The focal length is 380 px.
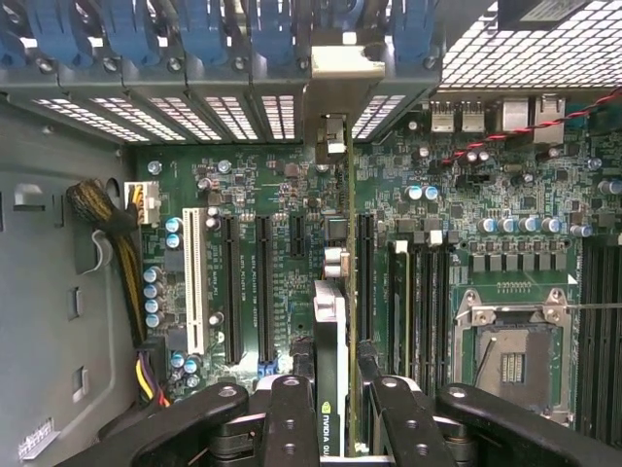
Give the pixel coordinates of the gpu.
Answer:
(330,389)

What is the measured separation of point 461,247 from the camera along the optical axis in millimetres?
238

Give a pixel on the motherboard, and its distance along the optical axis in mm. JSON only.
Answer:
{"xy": [242, 176], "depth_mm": 231}

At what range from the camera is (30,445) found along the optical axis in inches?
5.72

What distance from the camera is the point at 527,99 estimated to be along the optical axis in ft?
0.68

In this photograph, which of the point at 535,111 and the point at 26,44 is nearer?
the point at 26,44

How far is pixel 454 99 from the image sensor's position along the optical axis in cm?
21.1

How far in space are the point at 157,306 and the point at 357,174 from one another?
0.14 meters

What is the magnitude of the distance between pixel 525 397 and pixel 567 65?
0.644 feet

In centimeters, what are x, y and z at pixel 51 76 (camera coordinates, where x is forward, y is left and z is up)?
(11.9, 8.2, 5.1)

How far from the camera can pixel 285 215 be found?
0.23 metres

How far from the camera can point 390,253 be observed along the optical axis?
0.767ft

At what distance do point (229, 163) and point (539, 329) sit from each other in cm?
22.0

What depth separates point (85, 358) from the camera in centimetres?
18.3

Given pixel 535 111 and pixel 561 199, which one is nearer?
pixel 535 111

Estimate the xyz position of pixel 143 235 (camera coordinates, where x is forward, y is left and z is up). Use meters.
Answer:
(0.231, 0.101, 0.001)

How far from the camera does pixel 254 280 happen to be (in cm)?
23.5

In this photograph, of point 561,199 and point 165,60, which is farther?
point 561,199

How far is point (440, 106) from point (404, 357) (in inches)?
5.96
